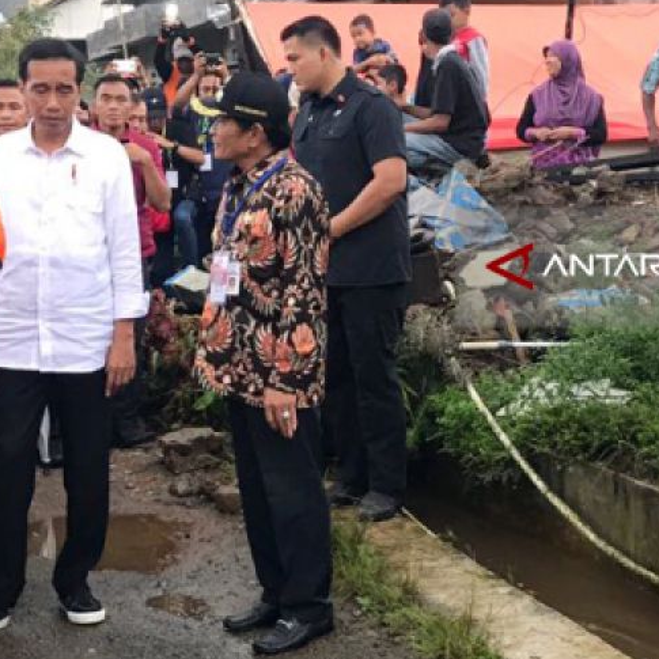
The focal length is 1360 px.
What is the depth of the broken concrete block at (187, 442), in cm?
725.0
